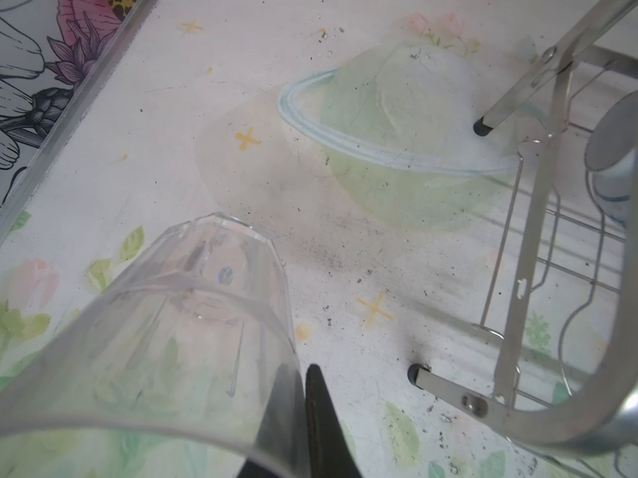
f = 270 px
Which sits further from the lens, the point at (412, 408) or the point at (515, 138)?
Answer:
the point at (515, 138)
Which is nearer in depth, the point at (298, 411) or the point at (518, 93)?
Answer:
the point at (298, 411)
What's the depth of the point at (503, 194) in this frame?
Answer:
around 26.7 centimeters
Please estimate how far the point at (503, 194) lies from the point at (298, 411).
Answer:
around 27.3 centimeters
